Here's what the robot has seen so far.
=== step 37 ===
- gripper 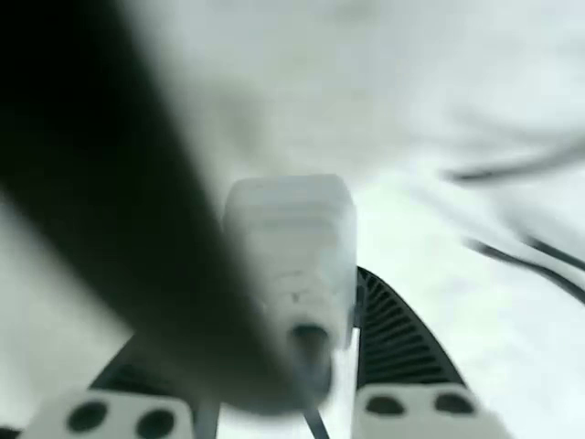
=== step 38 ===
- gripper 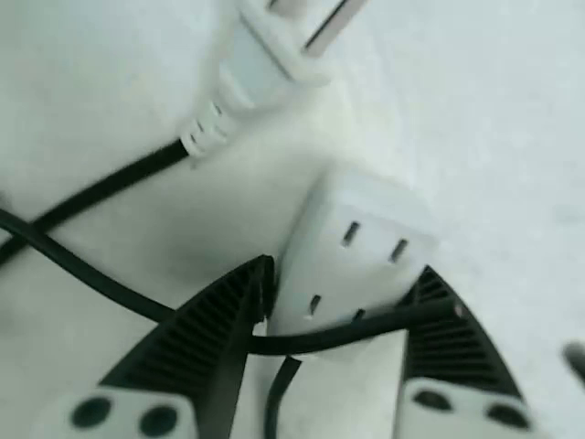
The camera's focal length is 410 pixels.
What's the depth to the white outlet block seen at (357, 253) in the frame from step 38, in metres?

Roughly 0.115 m from the viewpoint.

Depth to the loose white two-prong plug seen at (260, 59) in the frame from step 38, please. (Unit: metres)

It's 0.105 m away.

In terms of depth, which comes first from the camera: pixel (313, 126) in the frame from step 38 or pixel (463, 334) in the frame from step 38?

The closer one is pixel (463, 334) in the frame from step 38.

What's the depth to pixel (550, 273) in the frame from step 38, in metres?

Close to 0.132 m.

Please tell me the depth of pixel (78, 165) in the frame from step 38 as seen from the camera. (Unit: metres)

Depth: 0.130 m.

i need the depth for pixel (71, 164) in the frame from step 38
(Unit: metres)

Pixel (71, 164) in the frame from step 38 sits about 0.130 m away.

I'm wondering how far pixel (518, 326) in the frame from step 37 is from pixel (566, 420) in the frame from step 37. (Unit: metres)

The distance is about 0.079 m.

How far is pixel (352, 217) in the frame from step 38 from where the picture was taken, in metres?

About 0.111 m from the camera.

